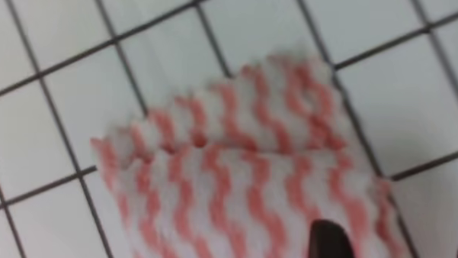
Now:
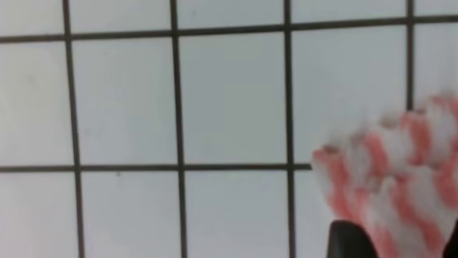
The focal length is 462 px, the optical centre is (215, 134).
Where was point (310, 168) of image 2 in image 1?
[94, 169]
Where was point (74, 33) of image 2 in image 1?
out of view
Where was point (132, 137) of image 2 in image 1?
out of view
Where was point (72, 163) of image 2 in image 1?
out of view
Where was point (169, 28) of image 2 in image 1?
out of view
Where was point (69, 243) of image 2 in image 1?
out of view
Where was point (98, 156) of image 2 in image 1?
out of view
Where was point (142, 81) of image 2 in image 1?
out of view
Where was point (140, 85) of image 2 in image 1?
out of view
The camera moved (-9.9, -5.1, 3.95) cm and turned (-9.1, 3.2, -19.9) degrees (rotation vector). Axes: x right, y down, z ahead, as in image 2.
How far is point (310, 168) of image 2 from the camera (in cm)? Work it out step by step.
Same point in image 1: (94, 169)
Lens distortion: small
Corrected for the turn = (94, 169) rotated by (9.1, -3.2, 19.9) degrees = (73, 48)
Parallax in x = 73 - 310 = -237 px
Pixels from centre = 73 - 215 = -142 px
Depth = (focal length * move right - pixels from centre * move ahead) / parallax = (462 * (-9.9) - (-142) * 3.95) / (-237) = (-4573.8 - (-560.9)) / (-237) = -4012.9 / (-237) = 16.9 cm
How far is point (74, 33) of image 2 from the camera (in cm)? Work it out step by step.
Same point in image 1: out of view, so can't triangulate
Estimated depth ~ 17.2 cm
